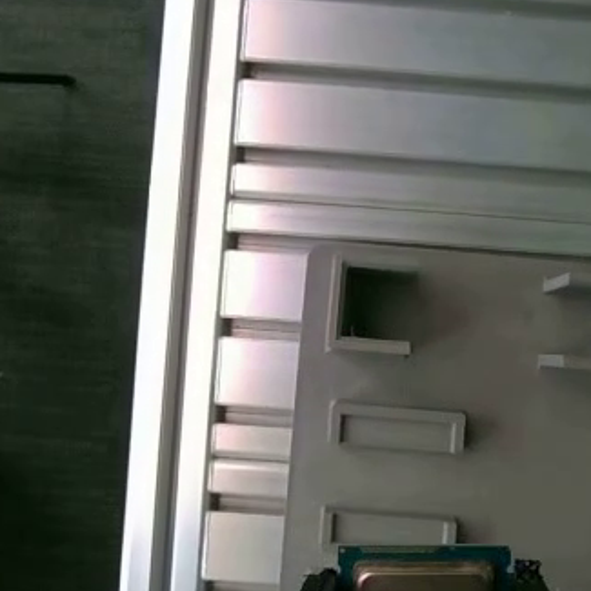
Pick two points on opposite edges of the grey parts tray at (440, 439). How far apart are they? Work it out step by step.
Actual span: about 14.3 cm
Edges: (547, 573), (568, 261)
Span in the image = sqrt((568 - 547)^2 + (573 - 261)^2) = 313 px
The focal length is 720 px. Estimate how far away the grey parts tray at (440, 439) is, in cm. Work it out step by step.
Depth = focal length * actual span / span in the image = 720 * 14.3 / 313 = 32.9 cm
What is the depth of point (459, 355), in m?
0.327
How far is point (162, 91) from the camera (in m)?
0.333
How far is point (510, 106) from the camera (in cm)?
33.7
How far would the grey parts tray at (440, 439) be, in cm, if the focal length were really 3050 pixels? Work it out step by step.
Depth = focal length * actual span / span in the image = 3050 * 14.3 / 313 = 139.3 cm
